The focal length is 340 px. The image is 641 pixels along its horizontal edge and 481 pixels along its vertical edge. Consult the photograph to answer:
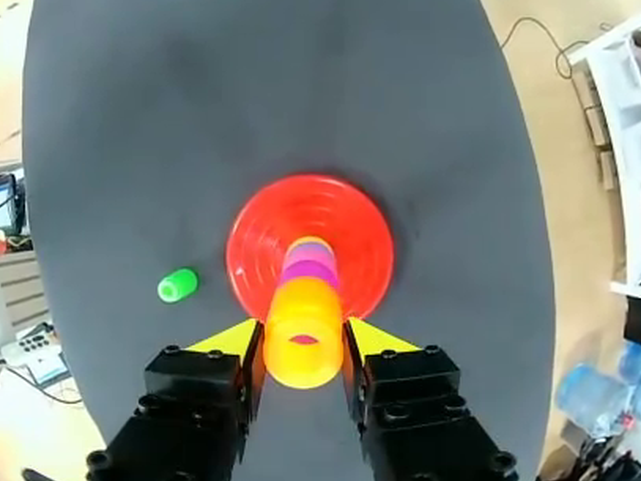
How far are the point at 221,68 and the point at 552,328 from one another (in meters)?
0.54

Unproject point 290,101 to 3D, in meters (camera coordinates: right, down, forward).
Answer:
(-0.032, -0.148, 0.335)

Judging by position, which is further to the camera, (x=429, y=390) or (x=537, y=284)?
(x=537, y=284)

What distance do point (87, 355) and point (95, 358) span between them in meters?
0.01

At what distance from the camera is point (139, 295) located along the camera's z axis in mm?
348

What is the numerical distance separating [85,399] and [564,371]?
1.76 metres

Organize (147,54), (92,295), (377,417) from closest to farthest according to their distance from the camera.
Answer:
(377,417)
(147,54)
(92,295)

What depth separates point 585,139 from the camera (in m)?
1.08

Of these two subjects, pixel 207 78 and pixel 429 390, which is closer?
pixel 429 390

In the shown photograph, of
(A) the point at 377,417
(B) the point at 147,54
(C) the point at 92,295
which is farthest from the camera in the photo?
(C) the point at 92,295

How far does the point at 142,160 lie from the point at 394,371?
35.8cm

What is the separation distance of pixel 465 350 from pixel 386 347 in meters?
0.33

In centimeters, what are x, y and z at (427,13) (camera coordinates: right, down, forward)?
(13.6, -27.6, 32.7)

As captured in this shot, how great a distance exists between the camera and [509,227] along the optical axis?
0.35 m

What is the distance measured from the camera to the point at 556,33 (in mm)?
1024

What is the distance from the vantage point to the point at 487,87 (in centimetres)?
33.7

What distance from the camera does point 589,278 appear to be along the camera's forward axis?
1.14m

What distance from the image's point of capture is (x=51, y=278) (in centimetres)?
34.3

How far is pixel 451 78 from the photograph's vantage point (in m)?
0.34

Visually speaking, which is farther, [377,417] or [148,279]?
[148,279]

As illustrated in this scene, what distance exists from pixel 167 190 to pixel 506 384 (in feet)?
1.61

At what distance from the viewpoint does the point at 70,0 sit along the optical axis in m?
0.30

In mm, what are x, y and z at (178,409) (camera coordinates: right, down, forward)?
(-36, 44, 72)
